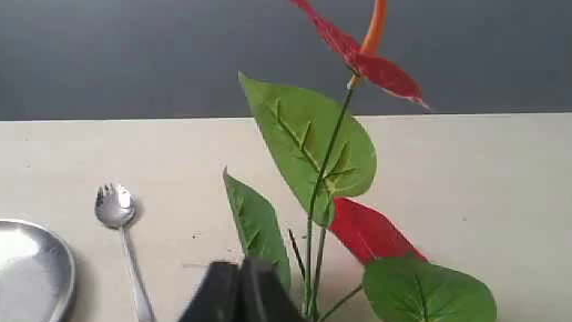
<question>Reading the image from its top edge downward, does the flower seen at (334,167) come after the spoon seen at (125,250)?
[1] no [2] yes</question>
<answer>[1] no</answer>
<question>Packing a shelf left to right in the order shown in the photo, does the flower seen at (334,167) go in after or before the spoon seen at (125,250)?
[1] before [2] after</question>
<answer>[2] after</answer>
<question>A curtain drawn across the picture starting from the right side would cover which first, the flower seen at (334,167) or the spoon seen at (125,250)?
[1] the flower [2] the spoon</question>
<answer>[1] the flower</answer>
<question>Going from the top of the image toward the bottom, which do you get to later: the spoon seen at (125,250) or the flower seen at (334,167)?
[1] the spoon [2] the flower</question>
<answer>[1] the spoon</answer>
